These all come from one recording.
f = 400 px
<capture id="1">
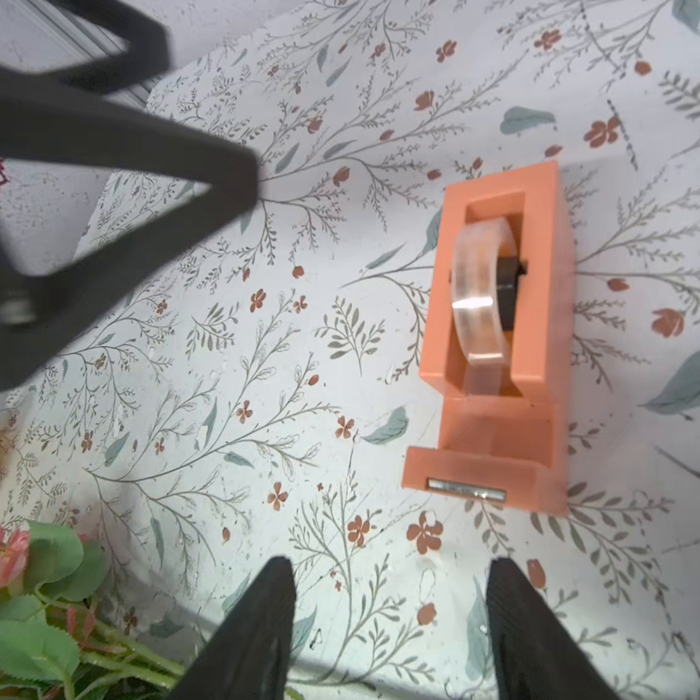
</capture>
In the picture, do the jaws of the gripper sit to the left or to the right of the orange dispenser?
left
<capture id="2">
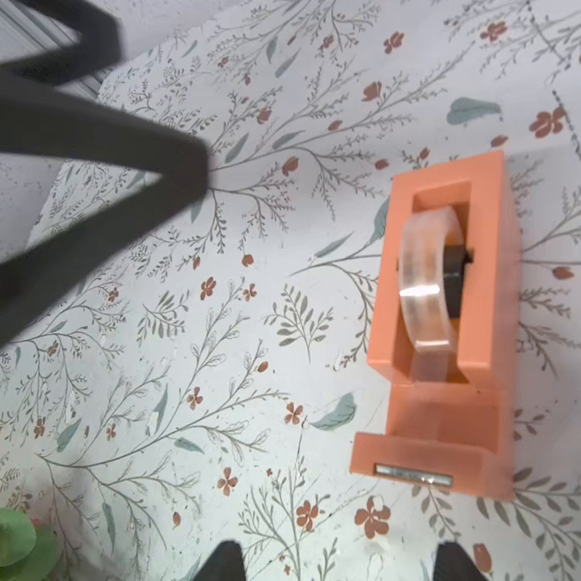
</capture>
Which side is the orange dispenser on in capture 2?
right
